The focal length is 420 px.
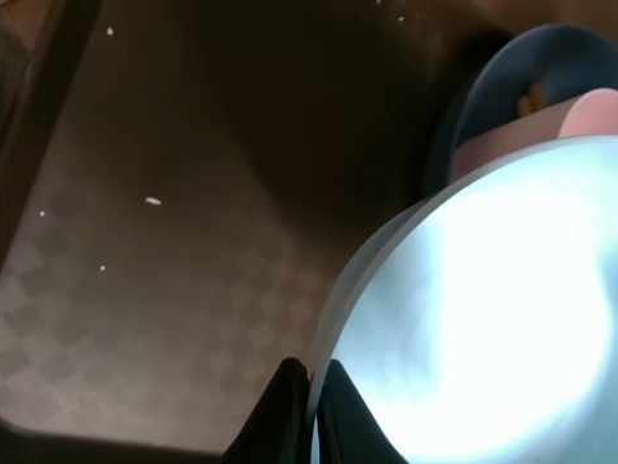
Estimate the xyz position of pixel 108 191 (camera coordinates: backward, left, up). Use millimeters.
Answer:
(-187, 90, 18)

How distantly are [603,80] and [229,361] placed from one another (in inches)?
11.40

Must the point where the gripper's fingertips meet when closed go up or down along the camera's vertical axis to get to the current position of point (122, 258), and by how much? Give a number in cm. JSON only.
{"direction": "up", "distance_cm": 2.2}

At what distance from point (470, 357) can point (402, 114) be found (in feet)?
0.534

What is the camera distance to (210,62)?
0.663 feet

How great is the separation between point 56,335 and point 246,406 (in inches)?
3.87

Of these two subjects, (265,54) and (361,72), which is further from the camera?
(361,72)

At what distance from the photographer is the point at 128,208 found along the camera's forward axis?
190 mm

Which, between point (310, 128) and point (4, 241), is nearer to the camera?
point (4, 241)

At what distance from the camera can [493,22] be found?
0.277 metres

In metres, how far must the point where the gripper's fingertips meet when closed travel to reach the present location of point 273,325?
0.129

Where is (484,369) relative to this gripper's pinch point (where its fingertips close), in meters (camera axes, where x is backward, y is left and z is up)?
(-0.035, -0.056, -0.009)

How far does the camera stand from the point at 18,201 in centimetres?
17.1

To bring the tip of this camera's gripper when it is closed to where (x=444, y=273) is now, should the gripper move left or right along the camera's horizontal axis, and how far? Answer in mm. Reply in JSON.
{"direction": "right", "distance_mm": 41}

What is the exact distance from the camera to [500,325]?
0.419ft

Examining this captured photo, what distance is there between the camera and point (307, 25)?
22.2 centimetres

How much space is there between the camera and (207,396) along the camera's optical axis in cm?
21.0

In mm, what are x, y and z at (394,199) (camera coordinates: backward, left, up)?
(-250, -51, 20)

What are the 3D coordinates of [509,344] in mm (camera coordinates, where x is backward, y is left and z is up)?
(-129, -62, -35)

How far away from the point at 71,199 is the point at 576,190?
187mm

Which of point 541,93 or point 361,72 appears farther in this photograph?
point 541,93

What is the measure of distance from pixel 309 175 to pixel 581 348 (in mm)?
145

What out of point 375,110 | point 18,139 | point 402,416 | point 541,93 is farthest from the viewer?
point 541,93

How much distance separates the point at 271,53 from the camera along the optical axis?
215 millimetres

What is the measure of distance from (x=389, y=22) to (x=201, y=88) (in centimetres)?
11.9

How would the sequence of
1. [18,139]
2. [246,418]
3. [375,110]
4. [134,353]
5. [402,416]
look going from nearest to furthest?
[402,416], [18,139], [134,353], [246,418], [375,110]

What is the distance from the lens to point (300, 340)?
0.229 meters
